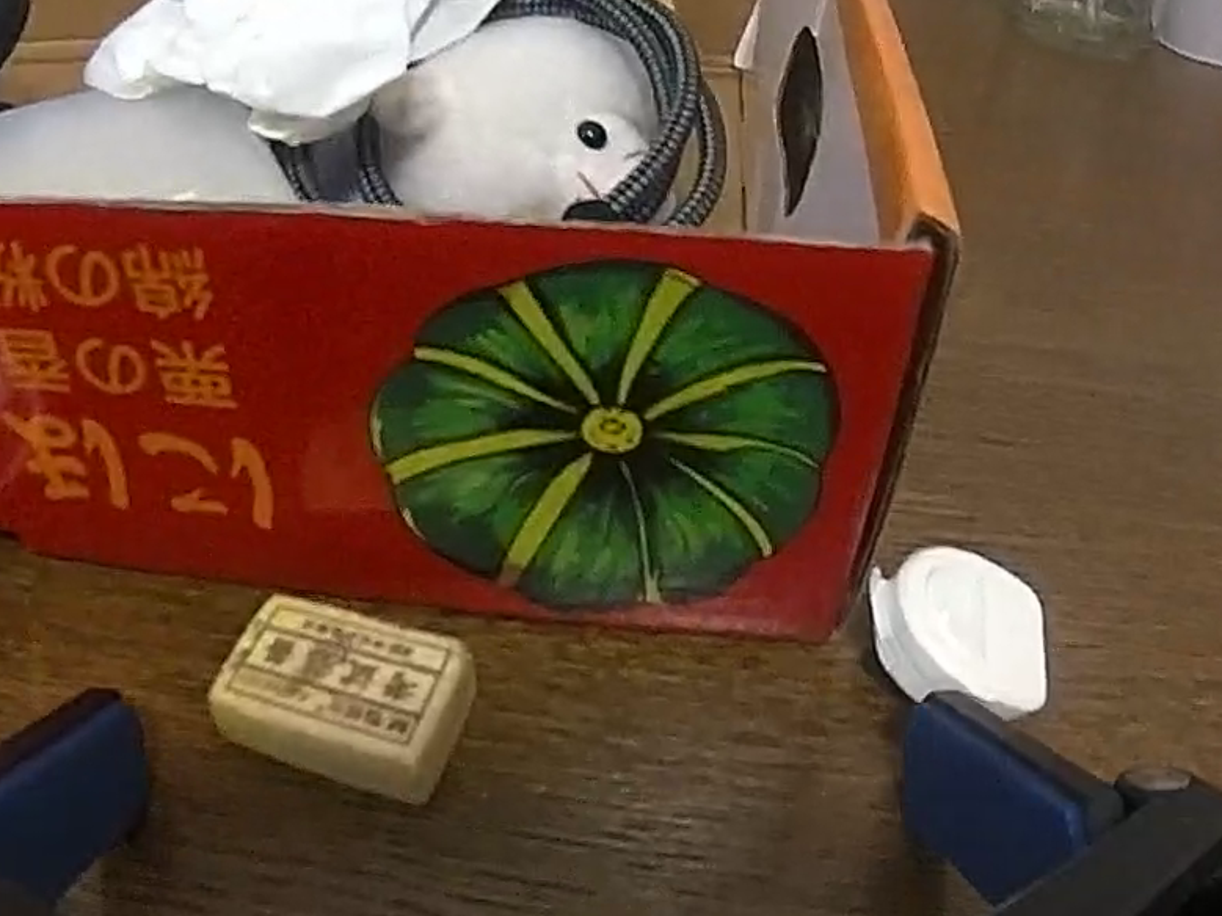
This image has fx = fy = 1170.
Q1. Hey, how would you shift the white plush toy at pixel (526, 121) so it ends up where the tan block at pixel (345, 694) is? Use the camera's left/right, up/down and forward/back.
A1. 2.3 cm to the left, then 9.6 cm down, then 7.8 cm back

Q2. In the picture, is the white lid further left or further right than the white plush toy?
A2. right

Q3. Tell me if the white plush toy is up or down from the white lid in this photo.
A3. up

